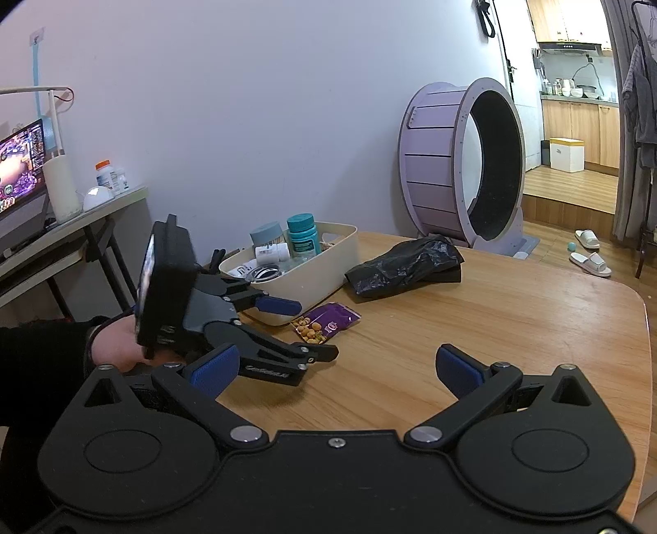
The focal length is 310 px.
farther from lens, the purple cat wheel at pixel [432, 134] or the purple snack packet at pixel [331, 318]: the purple cat wheel
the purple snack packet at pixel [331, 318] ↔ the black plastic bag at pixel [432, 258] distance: 15 cm
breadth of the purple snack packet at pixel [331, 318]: 7 cm
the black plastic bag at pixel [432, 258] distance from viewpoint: 39 cm
